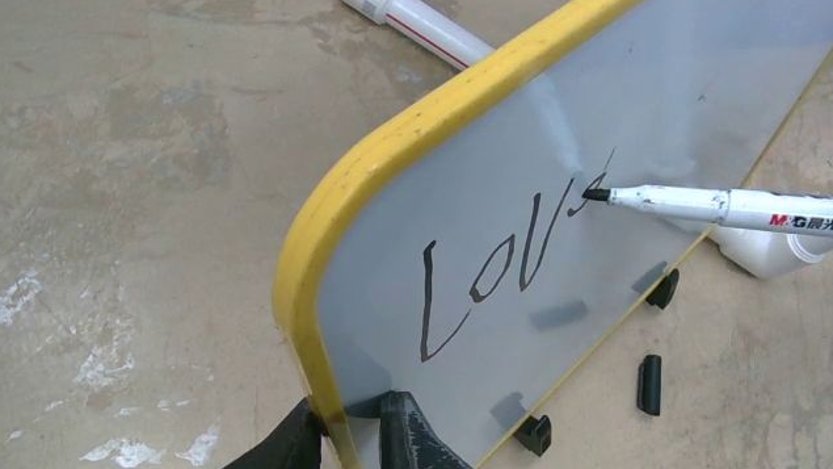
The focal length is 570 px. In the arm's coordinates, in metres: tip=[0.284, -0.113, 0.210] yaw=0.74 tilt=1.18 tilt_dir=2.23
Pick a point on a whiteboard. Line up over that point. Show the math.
Whiteboard: pixel (613, 133)
Where the gripper would land: (360, 401)
Offset right in the image ≈ 0.057 m
Offset up in the image ≈ 0.062 m
Image right, in the arm's axes = (cos(yaw), sin(yaw)) = (cos(0.74), sin(0.74)) = (0.738, 0.674)
Image up, in the arm's axes = (-sin(yaw), cos(yaw)) = (-0.674, 0.738)
Move = offset right × image right + offset up × image up = 0.057 × (0.738, 0.674) + 0.062 × (-0.674, 0.738) = (0.000, 0.084) m
Goal = tip + move = (0.284, -0.113) + (0.000, 0.084) = (0.284, -0.029) m
Length of the move = √(0.000² + 0.084²) = 0.084 m
Lined up before the move (within 0.02 m)? 0.084 ≥ 0.02, so no
